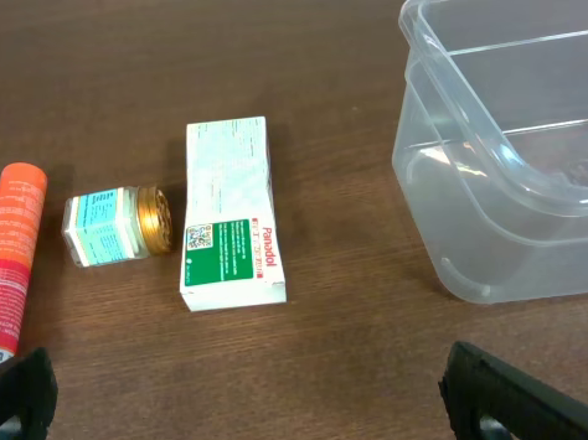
For the fingertips to be even with the container at (504, 76), the arm must advance 178 mm.
Along its own axes, the gripper should go toward the container at (504, 76) by 147 mm right and 47 mm up.
Along the gripper's pointing direction, the white-and-green carton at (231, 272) lies ahead of the fingertips by 97 mm.
Looking down the gripper's axis, the fingertips are behind the small jar by 121 mm.
